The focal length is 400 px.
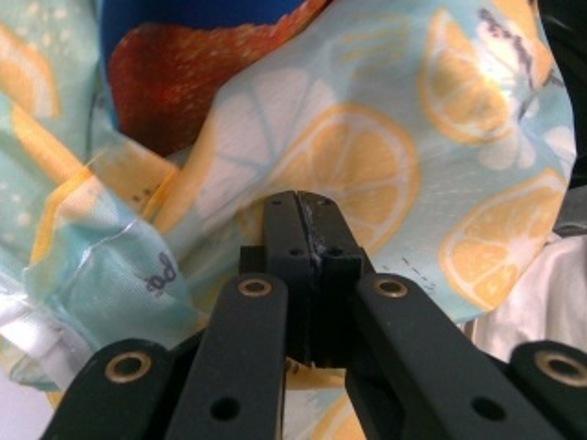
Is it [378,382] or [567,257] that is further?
[567,257]

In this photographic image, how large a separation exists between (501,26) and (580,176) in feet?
1.304

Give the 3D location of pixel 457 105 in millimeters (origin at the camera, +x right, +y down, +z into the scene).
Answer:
(40, -28, 101)

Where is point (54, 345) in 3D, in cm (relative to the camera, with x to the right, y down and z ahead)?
(-4.9, 2.6, 7.7)

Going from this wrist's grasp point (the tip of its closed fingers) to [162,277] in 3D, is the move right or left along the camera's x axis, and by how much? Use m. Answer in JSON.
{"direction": "left", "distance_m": 0.028}

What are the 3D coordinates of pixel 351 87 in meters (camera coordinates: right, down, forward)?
(0.016, -0.037, 0.112)

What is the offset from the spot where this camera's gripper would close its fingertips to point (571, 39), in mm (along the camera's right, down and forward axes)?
(223, -148, 229)

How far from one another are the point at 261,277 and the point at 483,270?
72 mm

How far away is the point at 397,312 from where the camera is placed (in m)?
0.068

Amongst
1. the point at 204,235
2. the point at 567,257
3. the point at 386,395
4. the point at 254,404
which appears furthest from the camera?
the point at 567,257

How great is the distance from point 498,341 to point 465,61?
195mm

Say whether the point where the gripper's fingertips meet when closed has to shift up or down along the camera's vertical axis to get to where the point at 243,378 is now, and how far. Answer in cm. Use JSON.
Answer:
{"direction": "down", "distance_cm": 1.9}

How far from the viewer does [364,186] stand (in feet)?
0.362

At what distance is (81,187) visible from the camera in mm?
76

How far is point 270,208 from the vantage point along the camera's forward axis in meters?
0.096

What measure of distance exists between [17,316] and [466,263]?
0.111 metres

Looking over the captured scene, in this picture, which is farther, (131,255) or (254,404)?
(131,255)

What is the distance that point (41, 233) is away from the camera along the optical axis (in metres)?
0.074

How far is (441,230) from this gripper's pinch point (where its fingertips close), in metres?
0.041

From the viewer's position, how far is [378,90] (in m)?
0.101

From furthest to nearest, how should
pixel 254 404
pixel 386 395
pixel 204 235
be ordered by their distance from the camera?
pixel 204 235 → pixel 386 395 → pixel 254 404

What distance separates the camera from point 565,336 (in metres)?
0.232

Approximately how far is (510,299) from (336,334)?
215mm

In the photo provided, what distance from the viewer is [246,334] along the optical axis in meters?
0.061

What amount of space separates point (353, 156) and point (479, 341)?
189mm

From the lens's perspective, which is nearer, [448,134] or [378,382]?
[378,382]

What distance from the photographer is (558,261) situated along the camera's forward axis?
11.56 inches
